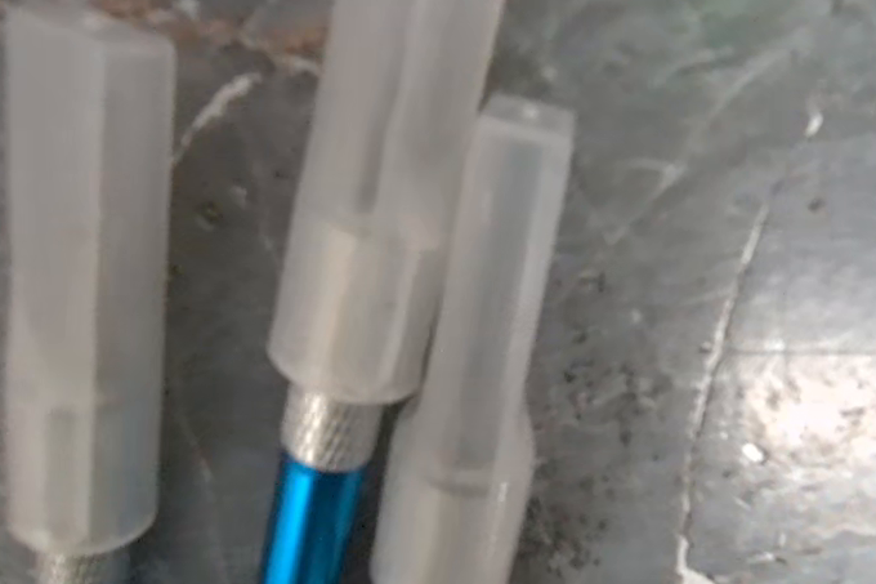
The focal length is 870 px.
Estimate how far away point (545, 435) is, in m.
0.079
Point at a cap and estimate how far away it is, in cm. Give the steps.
Location: (438, 21)
Opposite edges: (324, 63), (481, 95)
Size in pixels = √((481 − 324)² + (95 − 63)²) = 160 px
Physical size ≈ 1.2 cm
Distance = focal length × physical size / size in pixels = 870 × 1.2 / 160 = 6.5 cm
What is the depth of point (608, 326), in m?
0.075
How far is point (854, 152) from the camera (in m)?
0.068
